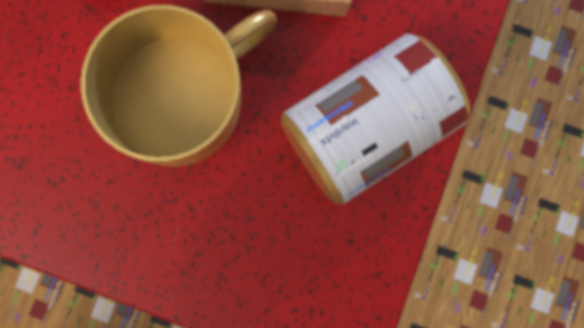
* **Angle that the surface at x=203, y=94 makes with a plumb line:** 90 deg
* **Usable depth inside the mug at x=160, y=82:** 3.0 inches
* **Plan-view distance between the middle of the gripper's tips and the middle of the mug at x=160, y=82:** 5.2 inches
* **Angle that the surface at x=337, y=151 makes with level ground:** 9 deg
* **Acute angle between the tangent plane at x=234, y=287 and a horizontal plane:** 0 deg
